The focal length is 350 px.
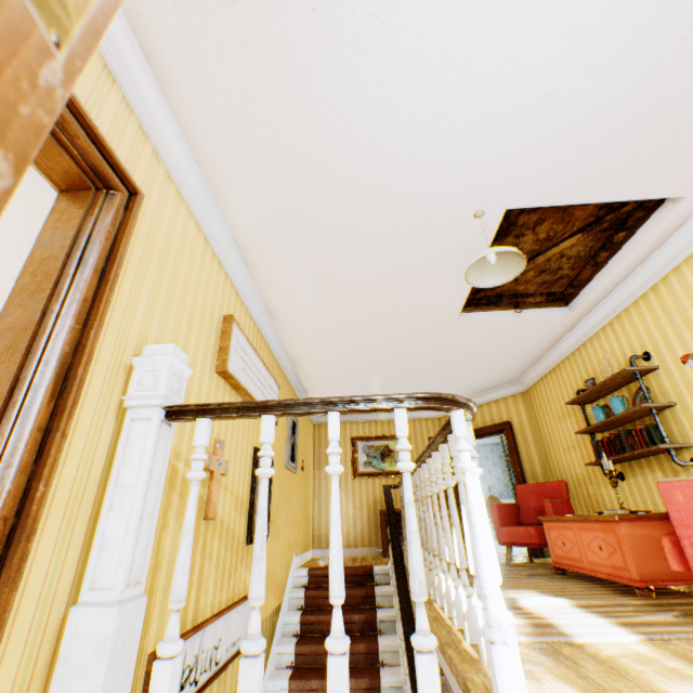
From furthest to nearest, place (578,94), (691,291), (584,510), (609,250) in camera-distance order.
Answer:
1. (584,510)
2. (609,250)
3. (691,291)
4. (578,94)

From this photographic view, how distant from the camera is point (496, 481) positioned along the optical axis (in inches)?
461

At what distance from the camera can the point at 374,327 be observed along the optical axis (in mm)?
5066

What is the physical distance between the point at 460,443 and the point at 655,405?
340cm

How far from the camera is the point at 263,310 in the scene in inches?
174

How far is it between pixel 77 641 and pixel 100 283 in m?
1.50

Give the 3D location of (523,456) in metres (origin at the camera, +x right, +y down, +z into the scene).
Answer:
(3.51, 2.18, 6.88)

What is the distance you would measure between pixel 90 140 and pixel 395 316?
373 centimetres

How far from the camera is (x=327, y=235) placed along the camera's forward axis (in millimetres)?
3406

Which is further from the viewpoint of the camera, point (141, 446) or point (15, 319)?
point (141, 446)

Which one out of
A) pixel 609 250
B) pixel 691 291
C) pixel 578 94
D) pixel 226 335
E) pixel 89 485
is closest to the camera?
pixel 89 485

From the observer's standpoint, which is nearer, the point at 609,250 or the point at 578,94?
the point at 578,94

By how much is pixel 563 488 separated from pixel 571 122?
17.3 feet

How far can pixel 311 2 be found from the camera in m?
1.88

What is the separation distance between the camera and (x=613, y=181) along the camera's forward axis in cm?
296

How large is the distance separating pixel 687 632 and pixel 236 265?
436cm

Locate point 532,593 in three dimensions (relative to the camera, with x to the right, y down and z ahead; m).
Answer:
(1.74, 2.32, 3.25)

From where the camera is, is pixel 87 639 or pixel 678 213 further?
pixel 678 213

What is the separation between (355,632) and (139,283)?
17.1ft

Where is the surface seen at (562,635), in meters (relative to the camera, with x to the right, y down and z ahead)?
(1.32, 1.77, 2.12)

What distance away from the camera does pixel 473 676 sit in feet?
5.51

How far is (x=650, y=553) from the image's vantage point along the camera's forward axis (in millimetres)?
3053

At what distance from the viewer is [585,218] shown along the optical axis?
3.62 m
